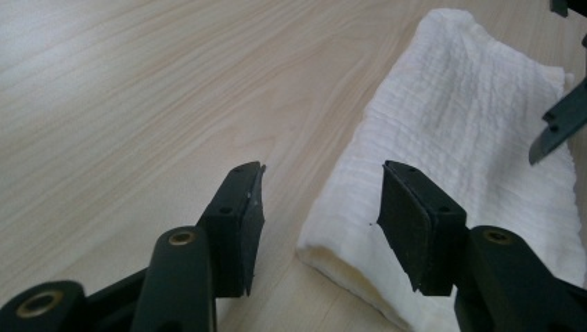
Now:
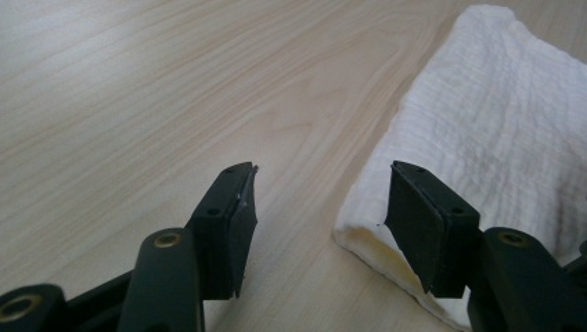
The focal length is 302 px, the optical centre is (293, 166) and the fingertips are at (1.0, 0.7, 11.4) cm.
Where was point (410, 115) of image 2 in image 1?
[373, 124]
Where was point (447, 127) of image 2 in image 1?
[410, 135]
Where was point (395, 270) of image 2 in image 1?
[359, 285]
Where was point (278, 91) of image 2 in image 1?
[241, 105]
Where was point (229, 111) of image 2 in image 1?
[189, 128]
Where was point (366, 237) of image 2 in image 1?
[328, 254]
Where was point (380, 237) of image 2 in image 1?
[343, 254]
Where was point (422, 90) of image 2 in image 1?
[386, 98]
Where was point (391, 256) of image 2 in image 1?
[355, 272]
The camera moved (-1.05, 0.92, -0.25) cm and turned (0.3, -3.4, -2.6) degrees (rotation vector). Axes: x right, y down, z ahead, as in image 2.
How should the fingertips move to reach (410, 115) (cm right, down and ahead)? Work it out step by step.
In image 1: (373, 124)
Lens distortion: small
Corrected for the turn = (373, 124) rotated by (-0.3, 3.4, 2.6) degrees = (394, 129)
Shift in x = 394 - 410 = -16 px
Pixels from centre = 394 - 293 = 101 px
Depth = (focal length * move right - pixels from centre * move ahead) / shift = (302 * (-1.05) - 101 * (-0.25)) / (-16) = (-317.1 - (-25.25)) / (-16) = -291.85 / (-16) = 18.2 cm
Right of the camera = (x - centre x) * depth / focal length = (410 - 293) * 18.2 / 302 = 7.1 cm
Down from the camera = (y - centre y) * depth / focal length = (115 - 166) * 18.2 / 302 = -3.1 cm
From the fingertips = (right, down, depth) - fingertips = (7.1, -3.1, 18.2) - (1.0, 0.7, 11.4) = (6.1, -3.8, 6.8) cm
Between the fingers? no
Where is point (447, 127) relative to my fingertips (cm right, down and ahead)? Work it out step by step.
In image 1: (410, 135)
Lens distortion: small
Corrected for the turn = (410, 135) rotated by (-0.3, 3.4, 2.6) degrees = (432, 142)
Shift in x = 432 - 447 = -15 px
Pixels from centre = 432 - 293 = 139 px
Depth = (focal length * move right - pixels from centre * move ahead) / shift = (302 * (-1.05) - 139 * (-0.25)) / (-15) = (-317.1 - (-34.75)) / (-15) = -282.35 / (-15) = 18.8 cm
Right of the camera = (x - centre x) * depth / focal length = (447 - 293) * 18.8 / 302 = 9.6 cm
Down from the camera = (y - centre y) * depth / focal length = (127 - 166) * 18.8 / 302 = -2.4 cm
From the fingertips = (right, down, depth) - fingertips = (9.6, -2.4, 18.8) - (1.0, 0.7, 11.4) = (8.6, -3.1, 7.4) cm
Between the fingers? no
